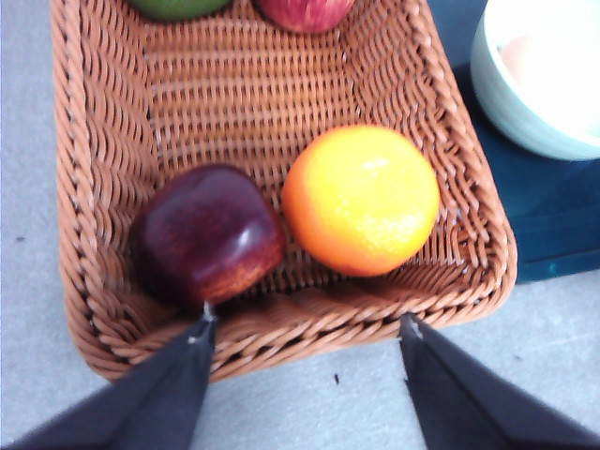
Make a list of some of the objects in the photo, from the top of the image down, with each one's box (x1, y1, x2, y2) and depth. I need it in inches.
brown wicker basket: [52, 0, 516, 380], 9.3 in
dark blue tray: [429, 0, 600, 282], 11.7 in
light green bowl: [471, 0, 600, 160], 9.7 in
egg: [500, 33, 600, 136], 12.9 in
orange fruit: [282, 126, 440, 277], 7.5 in
dark red apple: [131, 165, 285, 309], 6.8 in

